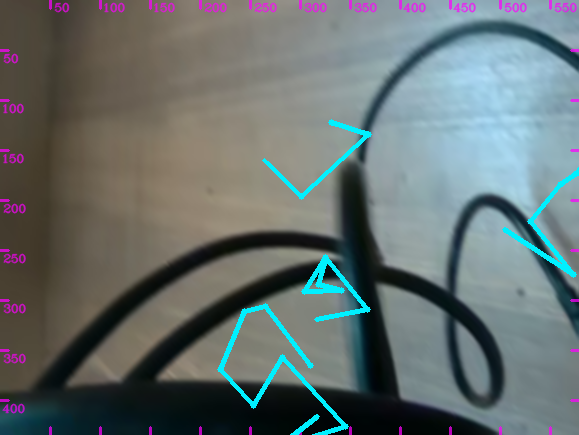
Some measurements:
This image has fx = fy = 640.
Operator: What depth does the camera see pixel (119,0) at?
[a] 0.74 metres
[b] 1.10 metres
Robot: [a]
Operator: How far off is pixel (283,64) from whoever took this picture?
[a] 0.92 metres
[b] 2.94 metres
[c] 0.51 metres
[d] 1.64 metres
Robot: [c]
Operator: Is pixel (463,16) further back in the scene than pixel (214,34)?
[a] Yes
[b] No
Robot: [b]
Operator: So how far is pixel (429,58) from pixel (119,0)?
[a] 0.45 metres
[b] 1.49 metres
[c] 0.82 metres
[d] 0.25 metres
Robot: [a]
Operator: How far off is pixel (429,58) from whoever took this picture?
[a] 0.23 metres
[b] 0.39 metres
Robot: [b]
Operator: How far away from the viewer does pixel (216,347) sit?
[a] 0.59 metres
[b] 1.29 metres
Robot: [a]
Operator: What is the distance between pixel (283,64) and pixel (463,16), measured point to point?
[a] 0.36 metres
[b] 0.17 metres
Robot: [b]
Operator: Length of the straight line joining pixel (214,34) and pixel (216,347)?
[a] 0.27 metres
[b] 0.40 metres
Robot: [a]
